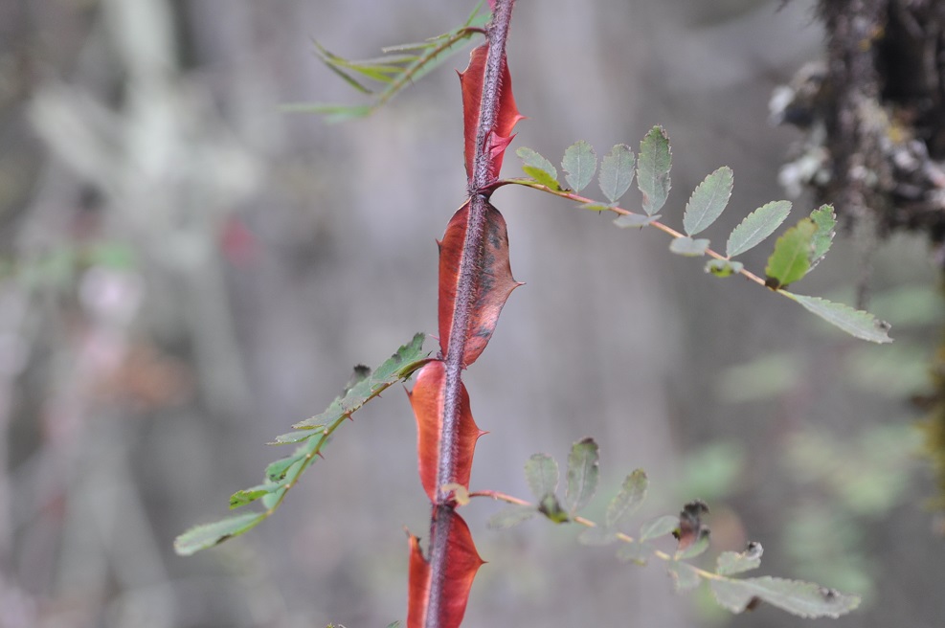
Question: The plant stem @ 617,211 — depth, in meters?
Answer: About 0.170 meters

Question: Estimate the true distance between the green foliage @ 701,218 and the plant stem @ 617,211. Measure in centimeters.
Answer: About 2.0 centimeters

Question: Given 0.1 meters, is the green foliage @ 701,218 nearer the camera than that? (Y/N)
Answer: N

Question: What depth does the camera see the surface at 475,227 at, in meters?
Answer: About 0.169 meters

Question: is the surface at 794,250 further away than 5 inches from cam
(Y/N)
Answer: Y

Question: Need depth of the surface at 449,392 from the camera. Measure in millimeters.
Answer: About 168 millimeters

